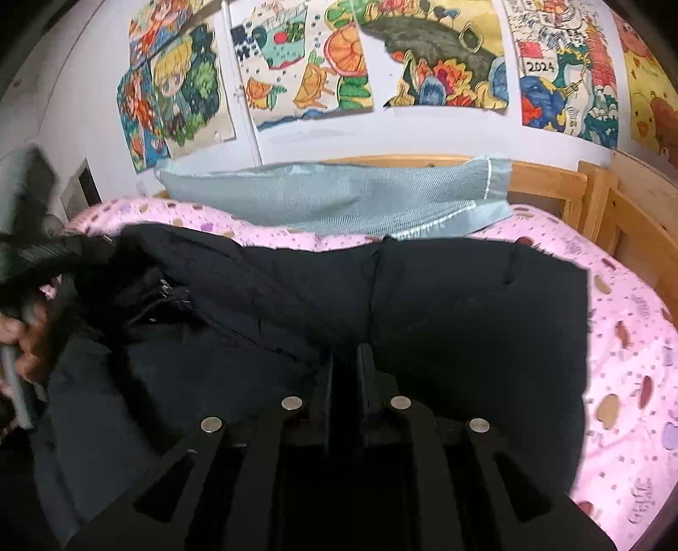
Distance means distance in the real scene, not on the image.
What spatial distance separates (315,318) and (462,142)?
44.1cm

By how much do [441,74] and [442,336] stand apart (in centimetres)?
45.6

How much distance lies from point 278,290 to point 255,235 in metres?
0.158

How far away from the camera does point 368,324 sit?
130mm

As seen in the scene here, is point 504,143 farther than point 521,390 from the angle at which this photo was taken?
Yes

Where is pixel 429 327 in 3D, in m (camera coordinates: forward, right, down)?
(0.117, 0.041, 0.019)

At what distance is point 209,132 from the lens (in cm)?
49.5

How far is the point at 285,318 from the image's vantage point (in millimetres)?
137

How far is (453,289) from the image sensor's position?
0.125 metres

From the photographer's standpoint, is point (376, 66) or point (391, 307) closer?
point (391, 307)

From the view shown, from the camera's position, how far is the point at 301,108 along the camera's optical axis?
425 millimetres

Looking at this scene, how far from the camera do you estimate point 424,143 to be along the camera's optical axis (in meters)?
0.413

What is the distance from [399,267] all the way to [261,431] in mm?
114

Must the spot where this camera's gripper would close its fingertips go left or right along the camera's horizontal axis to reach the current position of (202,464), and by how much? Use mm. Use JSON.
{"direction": "left", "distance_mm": 36}

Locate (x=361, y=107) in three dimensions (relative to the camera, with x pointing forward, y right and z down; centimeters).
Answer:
(39.9, 3.6, -32.7)

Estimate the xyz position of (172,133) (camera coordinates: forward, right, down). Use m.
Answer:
(0.509, -0.458, -0.414)

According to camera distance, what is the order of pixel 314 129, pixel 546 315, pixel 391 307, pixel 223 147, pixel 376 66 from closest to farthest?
pixel 546 315, pixel 391 307, pixel 376 66, pixel 314 129, pixel 223 147

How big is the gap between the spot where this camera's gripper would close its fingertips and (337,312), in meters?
0.025

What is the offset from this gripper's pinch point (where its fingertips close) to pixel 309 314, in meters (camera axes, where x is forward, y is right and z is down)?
(0.007, -0.018, -0.022)

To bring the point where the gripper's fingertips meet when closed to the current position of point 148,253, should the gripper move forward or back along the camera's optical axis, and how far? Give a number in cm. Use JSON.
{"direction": "forward", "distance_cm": 3.2}

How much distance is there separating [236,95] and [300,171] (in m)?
0.270

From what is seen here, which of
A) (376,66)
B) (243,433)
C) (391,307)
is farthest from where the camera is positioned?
(376,66)

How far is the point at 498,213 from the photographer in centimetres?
22.2

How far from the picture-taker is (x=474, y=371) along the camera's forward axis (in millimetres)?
95

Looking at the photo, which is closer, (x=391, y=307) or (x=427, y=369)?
(x=427, y=369)

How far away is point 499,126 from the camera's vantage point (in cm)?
34.1

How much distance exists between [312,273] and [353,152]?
0.399 metres
